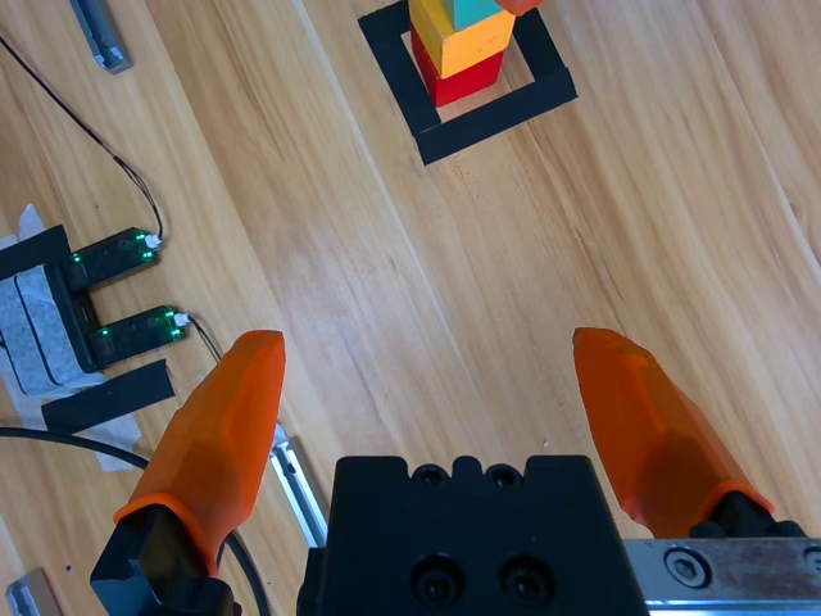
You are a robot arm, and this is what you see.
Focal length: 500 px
The physical width of the black tape rectangle at (141, 388) comes out to 0.022 metres.
